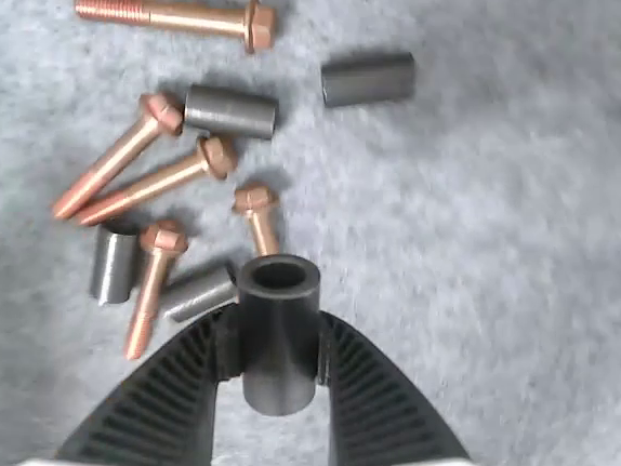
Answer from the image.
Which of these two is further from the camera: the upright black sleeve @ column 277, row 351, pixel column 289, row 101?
Pixel column 289, row 101.
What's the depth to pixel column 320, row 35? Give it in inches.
7.6 inches.
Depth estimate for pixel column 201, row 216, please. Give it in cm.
21.8 centimeters.
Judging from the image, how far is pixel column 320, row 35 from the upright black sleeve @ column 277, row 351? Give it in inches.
5.1 inches.
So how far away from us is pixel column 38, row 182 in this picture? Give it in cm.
21.3 centimeters.
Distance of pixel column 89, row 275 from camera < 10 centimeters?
No.
